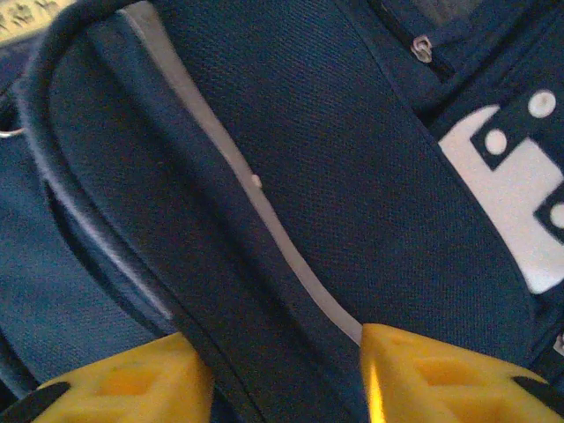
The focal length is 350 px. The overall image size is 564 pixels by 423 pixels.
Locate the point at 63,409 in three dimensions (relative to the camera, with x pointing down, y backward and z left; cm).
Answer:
(3.3, -5.6, 3.6)

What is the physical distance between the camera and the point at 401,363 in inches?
2.74

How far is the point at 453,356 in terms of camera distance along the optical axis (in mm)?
71

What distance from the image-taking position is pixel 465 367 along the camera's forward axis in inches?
2.72

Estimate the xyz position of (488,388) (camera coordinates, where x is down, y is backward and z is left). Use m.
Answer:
(0.031, -0.060, -0.036)

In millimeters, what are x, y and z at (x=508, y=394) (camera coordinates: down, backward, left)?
(31, -58, -38)

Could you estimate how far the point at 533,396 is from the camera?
57 millimetres

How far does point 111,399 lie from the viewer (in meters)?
0.058

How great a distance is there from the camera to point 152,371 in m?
0.068

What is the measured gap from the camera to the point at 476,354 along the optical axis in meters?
0.071

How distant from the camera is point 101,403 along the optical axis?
57 millimetres

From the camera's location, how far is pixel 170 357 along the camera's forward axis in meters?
0.072
